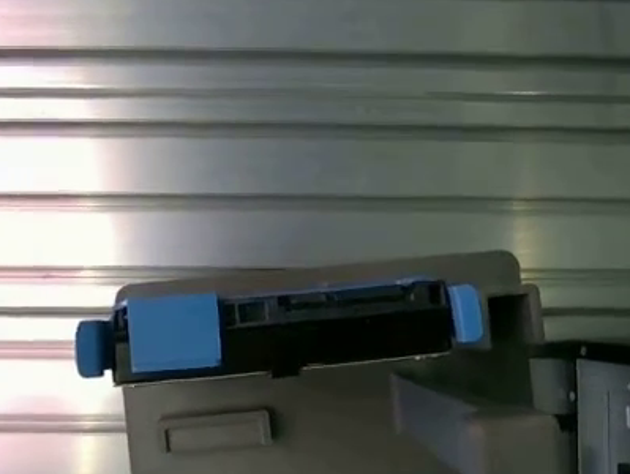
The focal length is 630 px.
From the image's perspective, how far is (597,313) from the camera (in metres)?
0.355

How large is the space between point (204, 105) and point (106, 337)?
19.8 centimetres

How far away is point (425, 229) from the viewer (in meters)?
0.349

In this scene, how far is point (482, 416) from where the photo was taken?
0.202 meters

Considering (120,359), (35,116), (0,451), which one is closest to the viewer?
(120,359)

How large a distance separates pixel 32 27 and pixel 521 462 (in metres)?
0.319

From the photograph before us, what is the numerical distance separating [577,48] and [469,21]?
0.062m

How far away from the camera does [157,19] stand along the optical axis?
34.6 cm

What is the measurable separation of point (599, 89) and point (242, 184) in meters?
0.206

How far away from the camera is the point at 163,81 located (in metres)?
0.342

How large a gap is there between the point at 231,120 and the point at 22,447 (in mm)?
208

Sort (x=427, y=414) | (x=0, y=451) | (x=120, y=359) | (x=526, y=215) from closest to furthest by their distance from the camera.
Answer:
(x=120, y=359) → (x=427, y=414) → (x=0, y=451) → (x=526, y=215)

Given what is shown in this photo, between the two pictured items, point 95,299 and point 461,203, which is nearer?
point 95,299

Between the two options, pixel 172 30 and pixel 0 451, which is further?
pixel 172 30

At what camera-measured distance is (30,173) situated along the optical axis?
32.9cm

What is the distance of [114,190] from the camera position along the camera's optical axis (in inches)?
13.09

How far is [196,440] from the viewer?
0.307 m

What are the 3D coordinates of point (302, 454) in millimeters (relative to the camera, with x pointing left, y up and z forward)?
(7, -114, 319)

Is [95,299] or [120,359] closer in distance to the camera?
[120,359]

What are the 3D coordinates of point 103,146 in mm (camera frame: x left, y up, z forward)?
(114, 49, 335)

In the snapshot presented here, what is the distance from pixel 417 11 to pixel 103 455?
0.971 ft

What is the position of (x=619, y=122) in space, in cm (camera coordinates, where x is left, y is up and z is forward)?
(-16.9, 6.3, 36.9)

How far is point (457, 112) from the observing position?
35.9 centimetres
